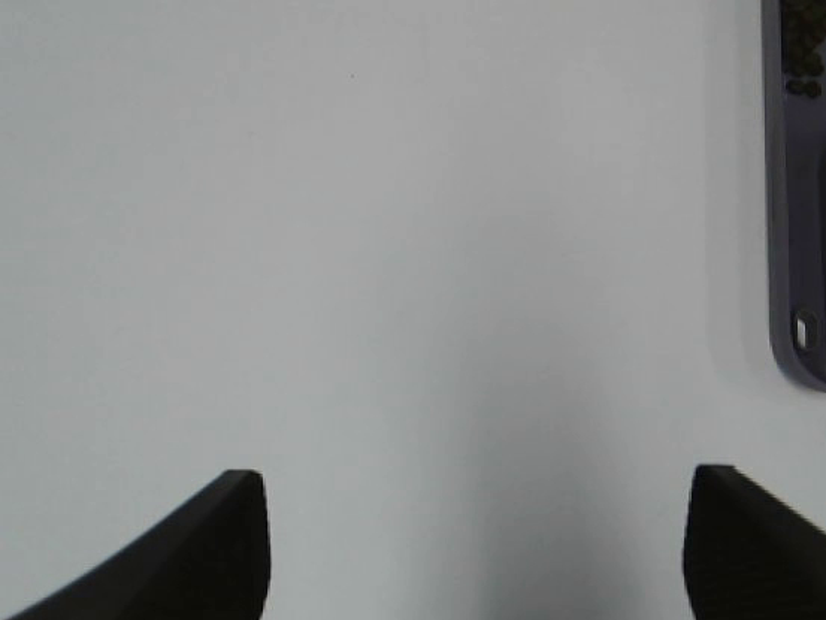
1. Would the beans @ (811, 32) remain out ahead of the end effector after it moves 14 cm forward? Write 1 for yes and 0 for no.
1
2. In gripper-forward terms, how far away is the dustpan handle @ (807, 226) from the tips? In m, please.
0.253
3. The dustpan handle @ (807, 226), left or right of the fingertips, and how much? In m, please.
0.166 to the right
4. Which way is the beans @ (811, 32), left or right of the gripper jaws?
right
